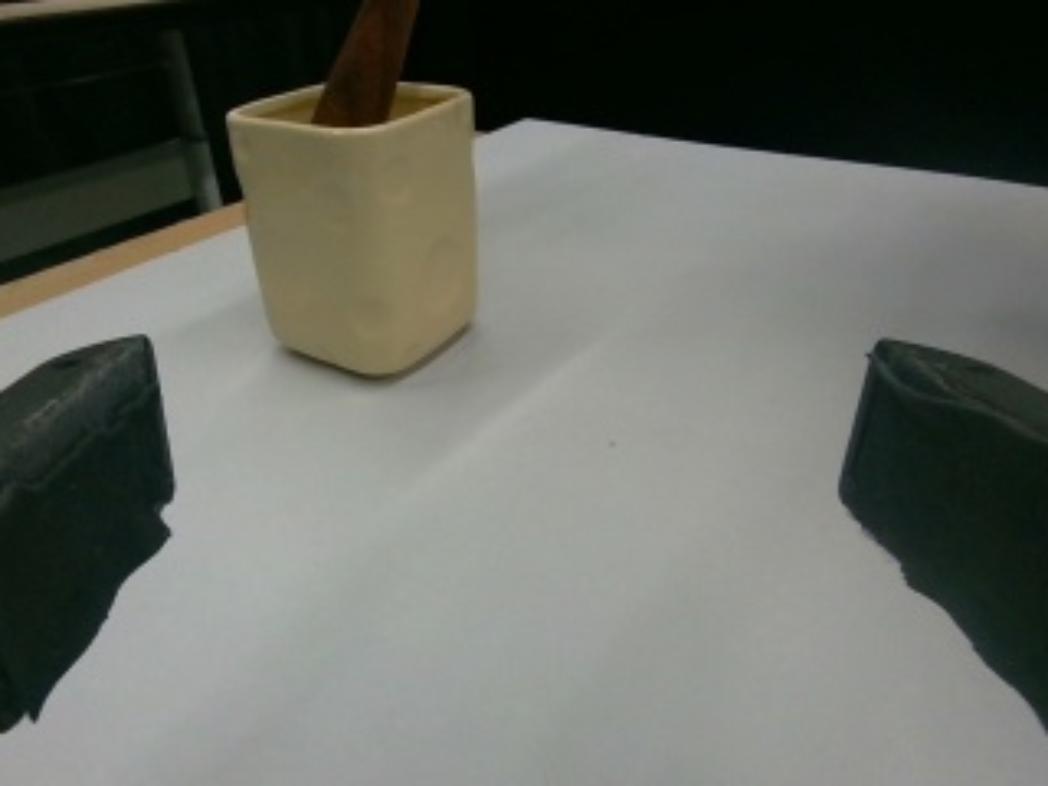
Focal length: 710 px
Query: Looking at the picture, what's the actual width of the cup at (355,191)? Round it.
Result: ~4 inches
